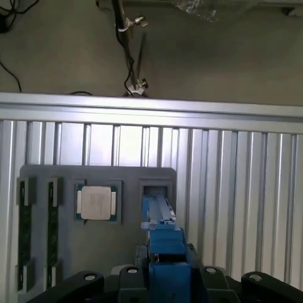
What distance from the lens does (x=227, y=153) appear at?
336mm

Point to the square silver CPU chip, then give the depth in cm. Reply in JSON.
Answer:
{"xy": [96, 203], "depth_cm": 30.6}

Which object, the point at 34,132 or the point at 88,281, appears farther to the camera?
the point at 34,132

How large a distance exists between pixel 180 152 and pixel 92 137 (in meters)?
0.119

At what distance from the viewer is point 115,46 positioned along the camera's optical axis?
1.182m

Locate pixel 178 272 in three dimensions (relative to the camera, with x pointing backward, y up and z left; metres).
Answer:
(-0.115, -0.057, -0.013)

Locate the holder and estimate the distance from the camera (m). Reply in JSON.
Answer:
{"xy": [134, 234], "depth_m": 0.320}

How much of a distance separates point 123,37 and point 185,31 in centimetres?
87.8

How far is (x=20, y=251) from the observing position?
29.8 centimetres

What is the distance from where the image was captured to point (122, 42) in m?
0.451

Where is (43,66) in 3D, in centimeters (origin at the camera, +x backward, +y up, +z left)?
(-116.5, 40.3, 51.1)

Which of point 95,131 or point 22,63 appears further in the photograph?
point 22,63

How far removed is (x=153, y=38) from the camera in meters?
1.189

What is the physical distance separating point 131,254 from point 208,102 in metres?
0.223

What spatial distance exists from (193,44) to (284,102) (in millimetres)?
514

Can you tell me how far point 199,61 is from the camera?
46.86 inches

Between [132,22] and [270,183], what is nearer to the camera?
[270,183]

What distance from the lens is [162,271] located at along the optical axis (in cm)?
11.5

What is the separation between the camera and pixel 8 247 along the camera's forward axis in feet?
1.065
